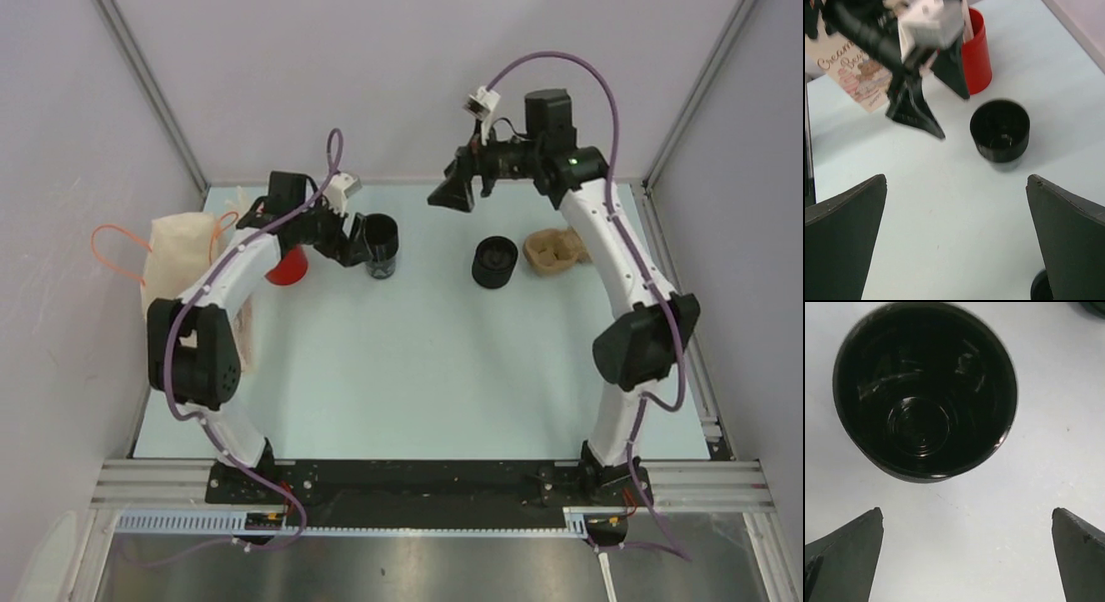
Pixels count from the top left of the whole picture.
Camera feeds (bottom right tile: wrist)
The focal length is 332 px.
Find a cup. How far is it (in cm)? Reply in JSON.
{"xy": [924, 389], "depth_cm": 24.0}
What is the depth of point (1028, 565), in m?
0.314
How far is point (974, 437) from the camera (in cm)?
20.4
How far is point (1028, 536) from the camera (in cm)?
31.5
